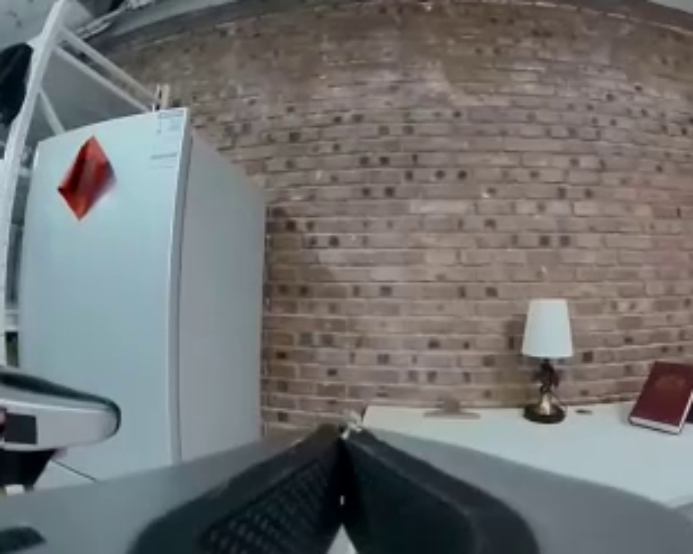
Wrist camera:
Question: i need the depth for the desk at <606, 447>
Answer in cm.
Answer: 70 centimeters

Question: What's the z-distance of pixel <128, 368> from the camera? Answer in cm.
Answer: 62 centimeters

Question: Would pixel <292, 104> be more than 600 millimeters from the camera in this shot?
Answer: yes

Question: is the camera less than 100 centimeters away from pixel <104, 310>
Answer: yes

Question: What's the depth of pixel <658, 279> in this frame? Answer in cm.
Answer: 100 centimeters

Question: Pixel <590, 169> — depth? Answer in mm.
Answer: 1060 millimeters

